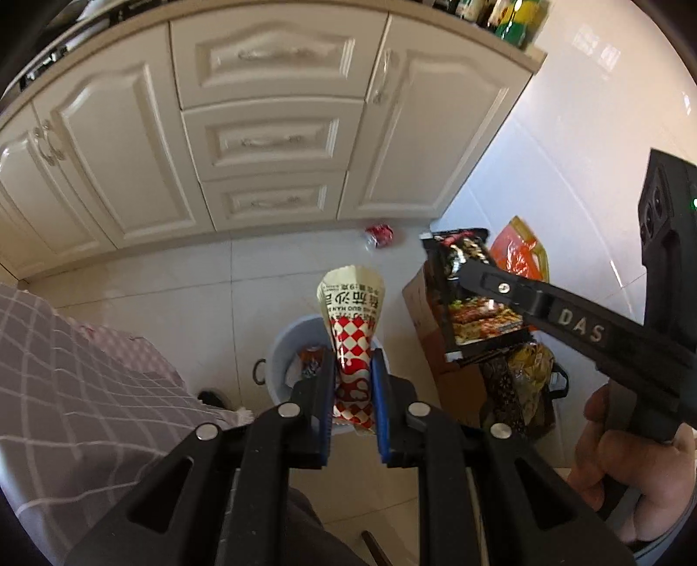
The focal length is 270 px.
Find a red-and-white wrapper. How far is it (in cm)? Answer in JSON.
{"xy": [352, 291], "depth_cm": 12.0}
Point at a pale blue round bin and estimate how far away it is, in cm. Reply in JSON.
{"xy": [308, 331], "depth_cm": 59.0}
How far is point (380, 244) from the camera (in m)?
0.938
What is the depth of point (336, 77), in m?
0.417
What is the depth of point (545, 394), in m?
0.529
